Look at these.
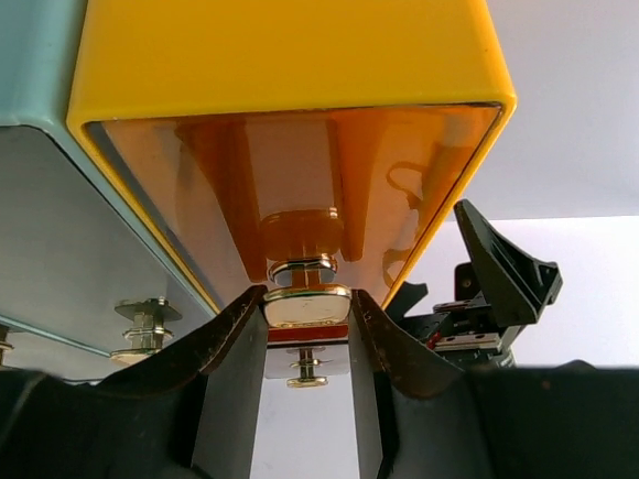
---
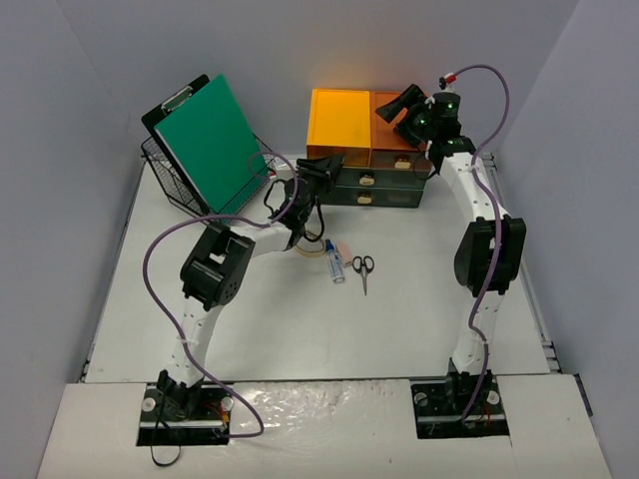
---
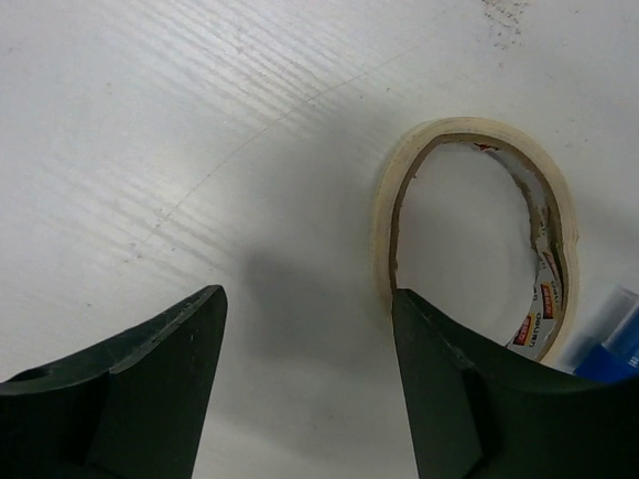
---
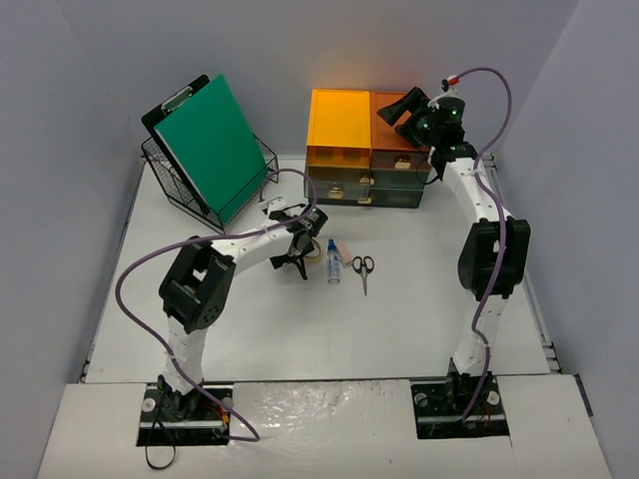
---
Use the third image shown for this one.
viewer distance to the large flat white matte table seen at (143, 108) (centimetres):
15.2
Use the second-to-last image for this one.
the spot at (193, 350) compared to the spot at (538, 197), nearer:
spot at (193, 350)
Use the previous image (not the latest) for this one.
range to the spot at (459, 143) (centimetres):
15.6
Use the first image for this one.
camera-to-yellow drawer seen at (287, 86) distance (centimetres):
6.9
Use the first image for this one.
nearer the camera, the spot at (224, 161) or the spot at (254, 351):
spot at (224, 161)
